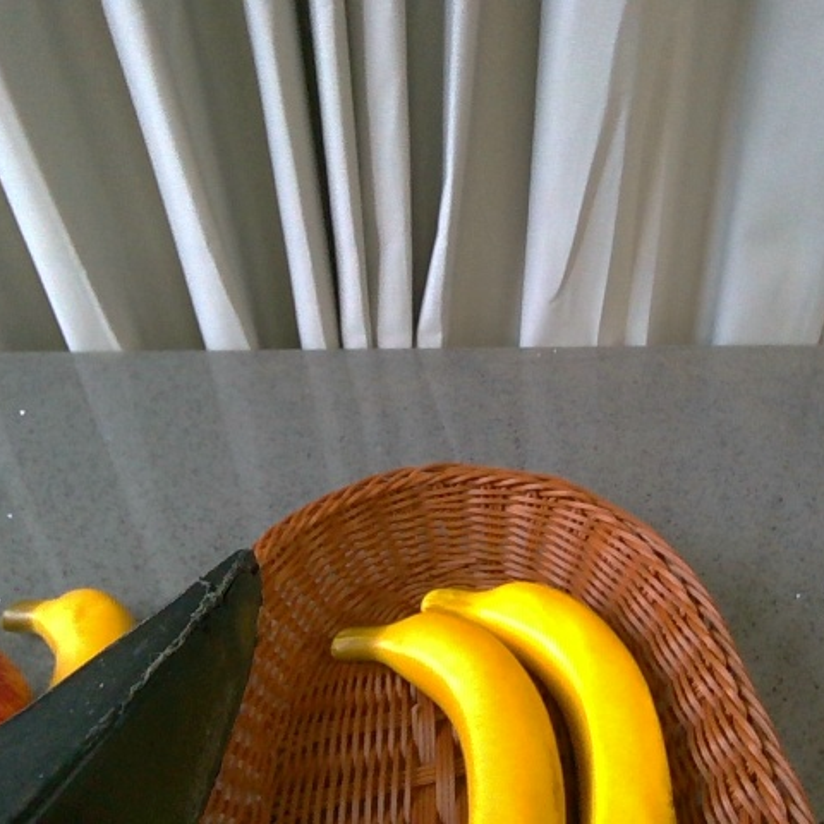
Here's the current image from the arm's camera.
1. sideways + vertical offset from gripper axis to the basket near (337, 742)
Left by 3.1 in / down by 8.6 in.
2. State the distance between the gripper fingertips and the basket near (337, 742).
10.3 in.
